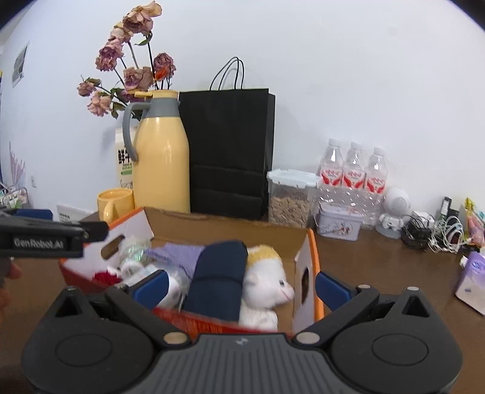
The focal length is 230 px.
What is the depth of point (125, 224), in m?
0.369
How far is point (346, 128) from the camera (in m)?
0.524
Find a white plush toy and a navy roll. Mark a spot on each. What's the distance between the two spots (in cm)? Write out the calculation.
White plush toy: at (266, 284), depth: about 24.9 cm
Navy roll: at (219, 282), depth: about 24.7 cm
Offset across the image: about 5.4 cm
Depth offset = 24.9 - 24.7 = 0.2 cm
Straight-line distance = sqrt(offset across the image^2 + depth offset^2) = sqrt(5.4^2 + 0.2^2) = 5.4 cm
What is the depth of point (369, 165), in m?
0.521
